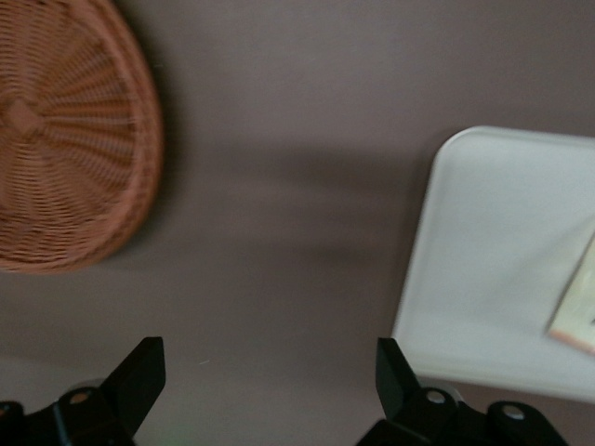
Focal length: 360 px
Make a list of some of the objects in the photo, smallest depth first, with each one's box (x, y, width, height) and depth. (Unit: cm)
1. white plastic tray: [394, 127, 201, 274], 33.7 cm
2. brown wicker basket: [0, 0, 163, 273], 34.4 cm

